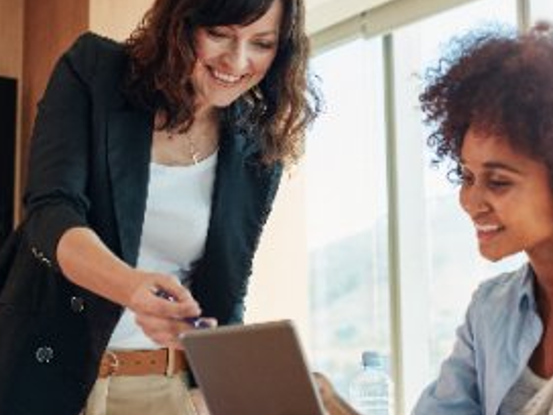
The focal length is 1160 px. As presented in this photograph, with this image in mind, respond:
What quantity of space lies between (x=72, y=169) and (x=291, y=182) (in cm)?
238

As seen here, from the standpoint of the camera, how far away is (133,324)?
156 cm

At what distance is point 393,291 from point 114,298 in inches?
142

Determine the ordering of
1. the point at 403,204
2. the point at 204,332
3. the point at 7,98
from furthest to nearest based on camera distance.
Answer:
the point at 403,204
the point at 7,98
the point at 204,332

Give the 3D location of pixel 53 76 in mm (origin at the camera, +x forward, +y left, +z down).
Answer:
(1667, 320, -188)

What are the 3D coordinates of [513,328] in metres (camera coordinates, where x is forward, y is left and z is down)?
(1.52, -0.31, 0.16)

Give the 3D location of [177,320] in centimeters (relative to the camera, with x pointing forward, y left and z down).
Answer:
(134, 11, 13)

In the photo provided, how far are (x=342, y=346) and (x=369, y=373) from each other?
30 cm

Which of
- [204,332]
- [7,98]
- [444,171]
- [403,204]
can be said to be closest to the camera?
[204,332]

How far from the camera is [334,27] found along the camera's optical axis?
5236 mm

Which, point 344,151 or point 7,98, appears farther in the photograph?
point 344,151

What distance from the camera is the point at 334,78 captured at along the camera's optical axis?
17.6 ft

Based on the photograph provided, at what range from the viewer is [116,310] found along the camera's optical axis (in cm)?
151

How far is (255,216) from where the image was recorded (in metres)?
1.71

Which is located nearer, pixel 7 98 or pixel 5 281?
pixel 5 281

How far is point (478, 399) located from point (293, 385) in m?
0.49

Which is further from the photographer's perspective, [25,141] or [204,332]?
[25,141]

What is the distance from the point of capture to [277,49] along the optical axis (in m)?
1.74

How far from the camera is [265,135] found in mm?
1730

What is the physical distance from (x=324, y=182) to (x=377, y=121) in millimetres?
428

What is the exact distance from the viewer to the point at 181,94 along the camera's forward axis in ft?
5.29

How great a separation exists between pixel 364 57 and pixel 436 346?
1335mm

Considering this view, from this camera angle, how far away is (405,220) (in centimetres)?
490
